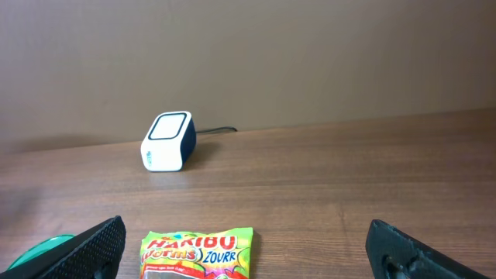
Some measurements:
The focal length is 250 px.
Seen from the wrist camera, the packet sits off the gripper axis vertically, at 0.16 m down.
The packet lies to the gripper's left.
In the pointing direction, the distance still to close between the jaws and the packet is 0.13 m.
